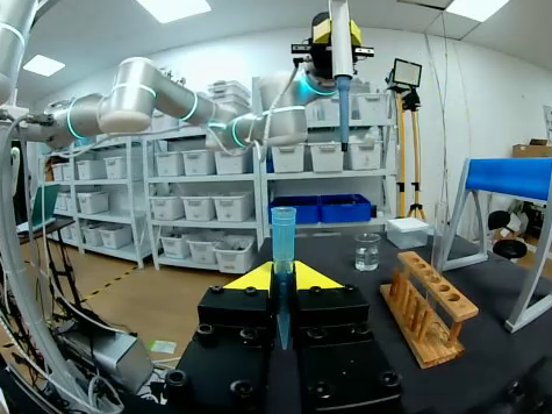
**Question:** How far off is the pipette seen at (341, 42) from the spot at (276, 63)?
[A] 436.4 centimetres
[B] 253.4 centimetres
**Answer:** B

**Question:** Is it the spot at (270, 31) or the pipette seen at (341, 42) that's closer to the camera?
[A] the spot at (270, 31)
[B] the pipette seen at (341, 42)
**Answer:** B

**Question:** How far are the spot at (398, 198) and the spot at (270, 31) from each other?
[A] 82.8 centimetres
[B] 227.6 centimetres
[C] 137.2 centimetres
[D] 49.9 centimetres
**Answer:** B

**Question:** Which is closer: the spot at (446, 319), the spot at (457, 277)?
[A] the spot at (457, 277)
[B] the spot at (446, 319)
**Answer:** B

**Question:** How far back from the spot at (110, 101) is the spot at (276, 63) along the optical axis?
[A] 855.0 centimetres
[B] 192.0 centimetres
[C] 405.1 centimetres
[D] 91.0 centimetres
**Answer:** B

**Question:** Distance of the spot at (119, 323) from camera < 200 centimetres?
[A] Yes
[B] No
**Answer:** A

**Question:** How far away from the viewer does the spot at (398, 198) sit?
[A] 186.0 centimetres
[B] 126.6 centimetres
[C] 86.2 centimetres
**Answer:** A

